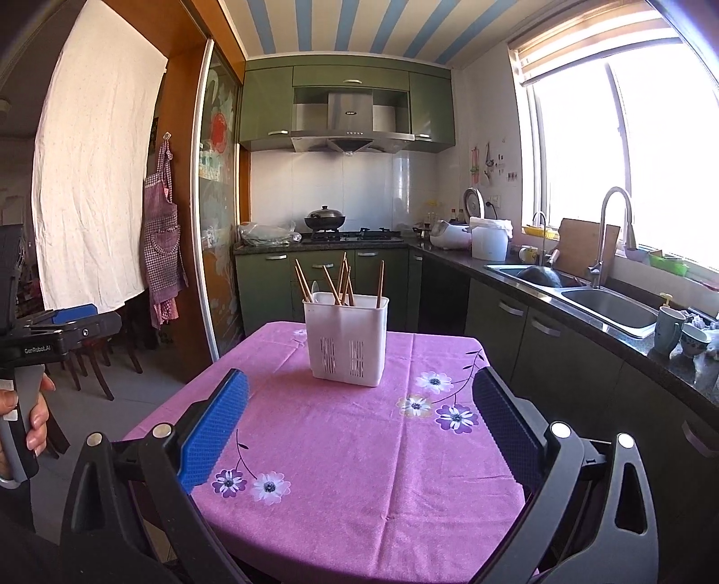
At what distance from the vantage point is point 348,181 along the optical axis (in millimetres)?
2304

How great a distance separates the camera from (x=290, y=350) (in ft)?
2.036

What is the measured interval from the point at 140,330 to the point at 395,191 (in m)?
2.648

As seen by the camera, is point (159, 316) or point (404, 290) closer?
point (159, 316)

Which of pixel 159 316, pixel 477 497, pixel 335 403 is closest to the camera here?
pixel 477 497

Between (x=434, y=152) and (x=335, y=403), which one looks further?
(x=434, y=152)

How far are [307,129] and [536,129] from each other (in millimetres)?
1837

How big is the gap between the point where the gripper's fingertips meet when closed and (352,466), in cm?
26.2

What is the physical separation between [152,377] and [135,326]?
0.673 meters

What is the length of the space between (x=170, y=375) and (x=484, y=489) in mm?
2023

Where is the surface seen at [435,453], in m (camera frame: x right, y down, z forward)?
(0.109, 0.216, 0.328)

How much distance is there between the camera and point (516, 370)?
83.0 centimetres

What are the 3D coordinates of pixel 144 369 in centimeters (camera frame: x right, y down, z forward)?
(-163.8, 56.2, 161.4)

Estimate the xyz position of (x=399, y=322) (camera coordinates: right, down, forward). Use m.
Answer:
(0.334, 0.204, 2.170)

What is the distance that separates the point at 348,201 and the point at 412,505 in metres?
2.369

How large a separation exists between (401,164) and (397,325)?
4.765 ft

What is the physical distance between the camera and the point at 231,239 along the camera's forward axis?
1833mm

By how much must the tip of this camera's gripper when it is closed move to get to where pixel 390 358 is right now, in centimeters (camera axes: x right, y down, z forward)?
(7.1, 9.8, 45.9)

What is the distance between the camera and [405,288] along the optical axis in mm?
2078

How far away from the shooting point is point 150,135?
3.471 ft

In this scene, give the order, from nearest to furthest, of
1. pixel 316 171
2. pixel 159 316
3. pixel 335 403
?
pixel 335 403 → pixel 159 316 → pixel 316 171

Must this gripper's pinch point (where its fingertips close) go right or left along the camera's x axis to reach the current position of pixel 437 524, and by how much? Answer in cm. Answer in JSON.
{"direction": "right", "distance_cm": 8.8}

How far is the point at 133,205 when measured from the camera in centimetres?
100.3

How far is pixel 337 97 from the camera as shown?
1.789m

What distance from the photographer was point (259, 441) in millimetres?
348

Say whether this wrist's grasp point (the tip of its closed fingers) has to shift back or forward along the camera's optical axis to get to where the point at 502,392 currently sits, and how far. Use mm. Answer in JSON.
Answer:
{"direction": "back", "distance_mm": 43}

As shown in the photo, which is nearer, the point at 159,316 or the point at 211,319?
the point at 159,316
